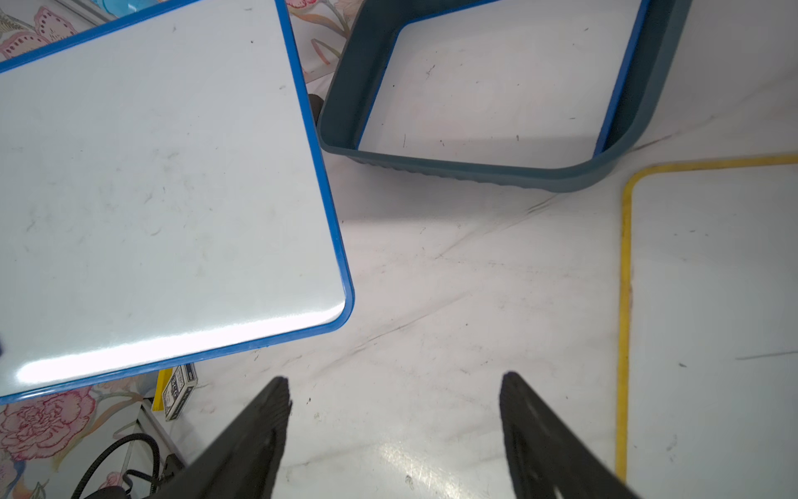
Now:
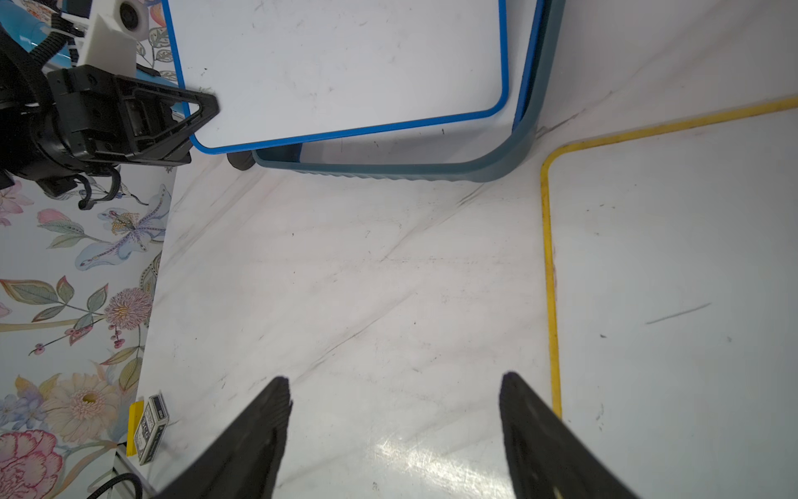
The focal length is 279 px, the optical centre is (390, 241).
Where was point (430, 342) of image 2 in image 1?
[482, 346]
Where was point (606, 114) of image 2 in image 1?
[705, 138]
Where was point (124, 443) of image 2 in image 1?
[150, 398]
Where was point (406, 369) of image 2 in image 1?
[453, 369]
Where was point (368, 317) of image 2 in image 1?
[416, 311]
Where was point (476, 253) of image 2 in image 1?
[541, 263]
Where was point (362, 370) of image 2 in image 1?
[405, 363]
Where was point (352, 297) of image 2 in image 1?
[401, 289]
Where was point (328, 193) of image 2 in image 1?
[385, 186]
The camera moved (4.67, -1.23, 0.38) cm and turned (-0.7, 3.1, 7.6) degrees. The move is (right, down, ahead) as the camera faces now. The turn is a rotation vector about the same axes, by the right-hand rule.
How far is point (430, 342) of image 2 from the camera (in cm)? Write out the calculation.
Match in image 1: (482, 346)
Lens distortion: small
With the camera's turn undone = (482, 346) rotated by (0.7, -3.1, -7.6) degrees = (478, 329)
Disparity in x = 478 - 430 = 48 px
Pixels from centre = 478 - 390 = 88 px
Depth = (focal length * move right - pixels from centre * move ahead) / disparity = (279 * 4.67 - 88 * 0.38) / 48 = (1302.93 - 33.44) / 48 = 1269.49 / 48 = 26.4 cm
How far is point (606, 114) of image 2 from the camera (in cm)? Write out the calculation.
Match in image 1: (705, 138)
Lens distortion: small, but non-square pixels can throw off triangulation
Estimated depth: about 22.2 cm
